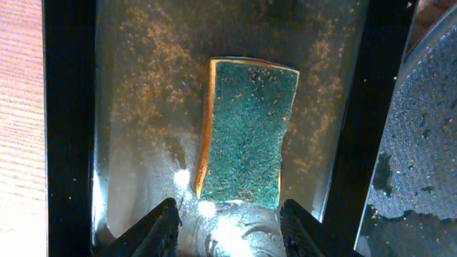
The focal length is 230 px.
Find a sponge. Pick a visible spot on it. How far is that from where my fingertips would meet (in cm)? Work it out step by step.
Where the fingertips would meet: at (227, 211), depth ≈ 9.5 cm
Sponge: at (253, 84), depth ≈ 13.3 cm
Forward = object depth − fingertip depth = 13.3 − 9.5 = 3.8 cm
Right of the fingertips ≈ 1.4 cm
Down from the fingertips ≈ -5.9 cm
Total distance = √(forward² + right² + down²) = √(3.8² + 1.4² + (-5.9)²) = 7.2 cm
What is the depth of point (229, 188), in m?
0.144
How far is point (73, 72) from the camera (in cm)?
13.6
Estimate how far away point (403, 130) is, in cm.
16.9
